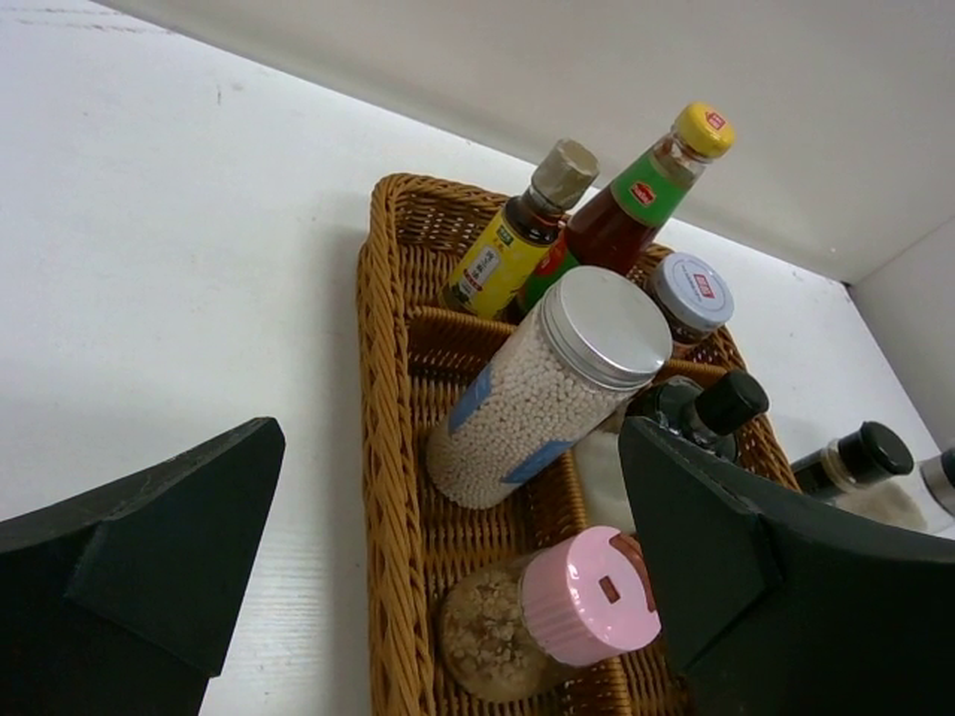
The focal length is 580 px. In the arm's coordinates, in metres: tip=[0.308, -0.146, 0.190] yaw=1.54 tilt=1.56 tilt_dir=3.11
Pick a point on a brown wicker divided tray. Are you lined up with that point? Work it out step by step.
Brown wicker divided tray: at (423, 351)
Where the gripper would land if lowered straight down: (288, 614)
Offset right in the picture ≈ 0.046 m
Offset up in the picture ≈ 0.155 m
Picture right, in the arm's axes = (cos(yaw), sin(yaw)) = (cos(1.54), sin(1.54)) = (0.031, 1.000)
Picture up, in the arm's axes = (-sin(yaw), cos(yaw)) = (-1.000, 0.031)
Move = offset right × picture right + offset up × picture up = 0.046 × (0.031, 1.000) + 0.155 × (-1.000, 0.031) = (-0.154, 0.051) m
Goal = tip + move = (0.308, -0.146) + (-0.154, 0.051) = (0.154, -0.095) m
Length of the move = √((-0.154)² + 0.051²) = 0.162 m
Lined up (within 0.02 m)? 0.162 ≥ 0.02, so no
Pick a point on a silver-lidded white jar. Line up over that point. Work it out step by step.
Silver-lidded white jar: at (591, 343)
Where the gripper would land if lowered straight down: (288, 614)
Offset right in the picture ≈ 0.068 m
Offset up in the picture ≈ 0.070 m
Picture right, in the arm's axes = (cos(yaw), sin(yaw)) = (cos(1.54), sin(1.54)) = (0.031, 1.000)
Picture up, in the arm's axes = (-sin(yaw), cos(yaw)) = (-1.000, 0.031)
Move = offset right × picture right + offset up × picture up = 0.068 × (0.031, 1.000) + 0.070 × (-1.000, 0.031) = (-0.068, 0.070) m
Goal = tip + move = (0.308, -0.146) + (-0.068, 0.070) = (0.240, -0.076) m
Length of the move = √((-0.068)² + 0.070²) = 0.098 m
Lined up before the move (within 0.02 m)? 0.098 ≥ 0.02, so no
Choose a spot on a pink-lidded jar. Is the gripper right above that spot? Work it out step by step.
Pink-lidded jar: at (528, 619)
Where the gripper would land if lowered straight down: (288, 614)
Offset right in the picture ≈ 0.078 m
Offset up in the picture ≈ -0.015 m
Picture right, in the arm's axes = (cos(yaw), sin(yaw)) = (cos(1.54), sin(1.54)) = (0.031, 1.000)
Picture up, in the arm's axes = (-sin(yaw), cos(yaw)) = (-1.000, 0.031)
Move = offset right × picture right + offset up × picture up = 0.078 × (0.031, 1.000) + (-0.015) × (-1.000, 0.031) = (0.017, 0.078) m
Goal = tip + move = (0.308, -0.146) + (0.017, 0.078) = (0.325, -0.068) m
Length of the move = √(0.017² + 0.078²) = 0.080 m
Lined up (within 0.02 m)? 0.080 ≥ 0.02, so no
